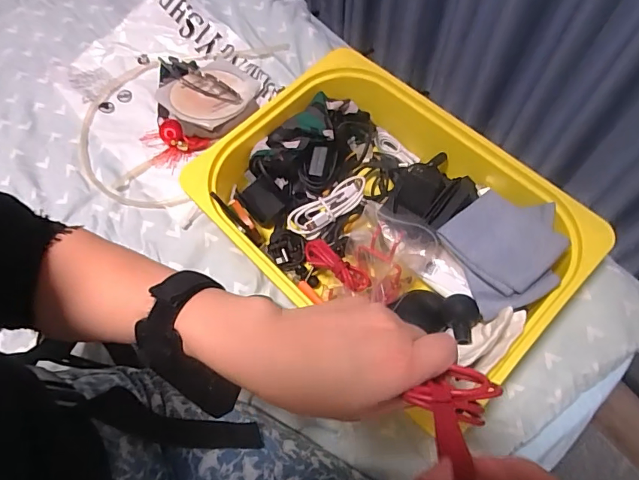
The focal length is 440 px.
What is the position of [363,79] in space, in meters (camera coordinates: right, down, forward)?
(0.059, -0.217, 0.601)

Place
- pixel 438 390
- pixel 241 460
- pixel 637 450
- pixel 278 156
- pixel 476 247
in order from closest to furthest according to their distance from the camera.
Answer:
pixel 438 390 → pixel 241 460 → pixel 476 247 → pixel 278 156 → pixel 637 450

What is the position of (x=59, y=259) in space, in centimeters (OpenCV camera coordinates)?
(-17.7, 1.3, 30.3)

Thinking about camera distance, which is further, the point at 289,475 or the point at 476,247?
the point at 476,247

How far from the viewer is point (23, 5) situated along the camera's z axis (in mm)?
814

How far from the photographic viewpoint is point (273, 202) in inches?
23.68

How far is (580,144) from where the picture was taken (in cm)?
104.8

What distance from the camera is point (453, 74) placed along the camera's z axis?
1407mm

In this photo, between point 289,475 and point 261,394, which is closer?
point 261,394

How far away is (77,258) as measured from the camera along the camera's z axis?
30.7 centimetres

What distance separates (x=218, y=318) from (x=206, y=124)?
44.4 cm

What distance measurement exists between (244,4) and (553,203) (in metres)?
0.597

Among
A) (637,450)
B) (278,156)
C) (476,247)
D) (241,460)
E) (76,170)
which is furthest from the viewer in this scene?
(637,450)

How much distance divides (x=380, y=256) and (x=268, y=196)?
17.7 centimetres

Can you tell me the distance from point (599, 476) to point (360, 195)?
2.832 ft

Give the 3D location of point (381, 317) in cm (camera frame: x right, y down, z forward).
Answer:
(3.7, 4.6, 26.6)

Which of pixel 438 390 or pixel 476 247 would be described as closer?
pixel 438 390

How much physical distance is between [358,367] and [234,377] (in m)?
0.072

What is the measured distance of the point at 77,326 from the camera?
30.7cm

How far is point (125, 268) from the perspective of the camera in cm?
31.2

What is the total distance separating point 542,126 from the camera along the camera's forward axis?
3.732 feet

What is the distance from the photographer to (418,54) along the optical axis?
152.0 centimetres

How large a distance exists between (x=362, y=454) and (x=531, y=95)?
103.8 cm
